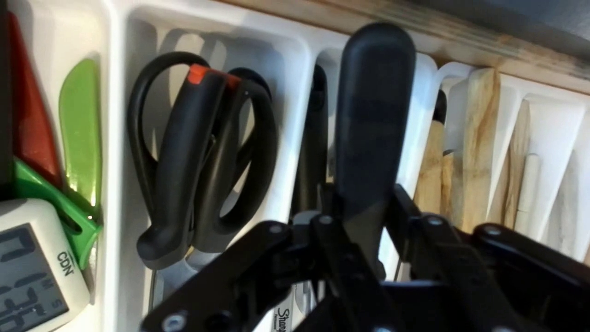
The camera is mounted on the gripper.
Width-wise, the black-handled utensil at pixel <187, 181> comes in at 3 inches.
